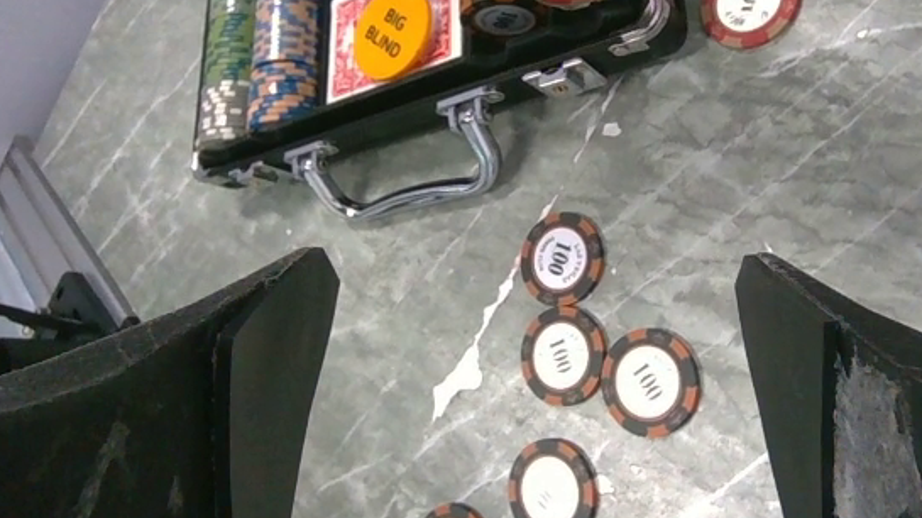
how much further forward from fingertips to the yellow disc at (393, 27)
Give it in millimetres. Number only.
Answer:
199
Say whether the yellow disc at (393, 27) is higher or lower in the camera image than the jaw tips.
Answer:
higher
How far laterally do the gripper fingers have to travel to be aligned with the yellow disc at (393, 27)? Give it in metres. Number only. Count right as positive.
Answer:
-0.076
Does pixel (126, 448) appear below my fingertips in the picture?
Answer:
yes
